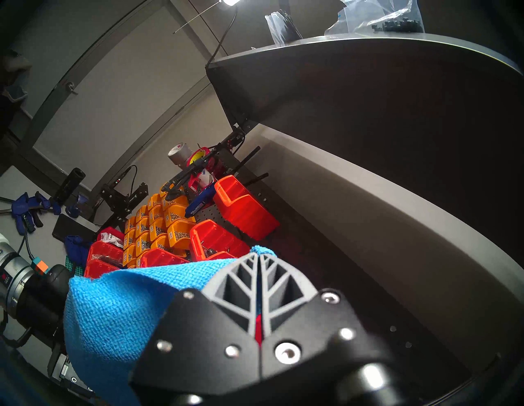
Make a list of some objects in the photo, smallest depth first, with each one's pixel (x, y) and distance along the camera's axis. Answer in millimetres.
clear plastic bag: [283, 31]; 336 mm
red plastic bin: [235, 203]; 396 mm
red plastic bin: [207, 233]; 417 mm
red plastic bin: [156, 257]; 465 mm
red plastic bin: [94, 268]; 573 mm
orange plastic bin: [178, 232]; 629 mm
red plastic bin: [99, 248]; 645 mm
orange plastic bin: [142, 226]; 752 mm
orange plastic bin: [155, 200]; 830 mm
white door: [143, 75]; 1810 mm

